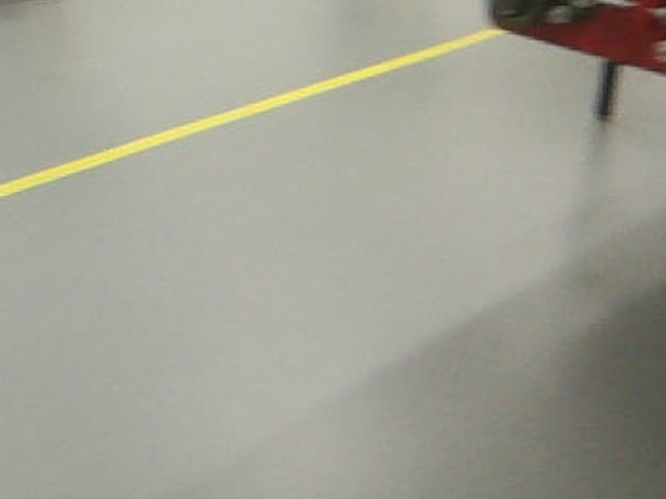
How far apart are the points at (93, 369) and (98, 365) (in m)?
0.012
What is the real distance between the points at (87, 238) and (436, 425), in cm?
85.4
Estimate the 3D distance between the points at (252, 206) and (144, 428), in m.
0.695
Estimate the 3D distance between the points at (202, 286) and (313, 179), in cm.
48.8
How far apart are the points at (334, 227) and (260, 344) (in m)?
0.437
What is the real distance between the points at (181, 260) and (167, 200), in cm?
22.1
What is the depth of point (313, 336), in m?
1.613
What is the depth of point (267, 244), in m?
1.897
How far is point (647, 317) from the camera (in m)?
1.621
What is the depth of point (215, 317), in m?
1.686
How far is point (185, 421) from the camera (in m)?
1.429
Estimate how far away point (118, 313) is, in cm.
168.2
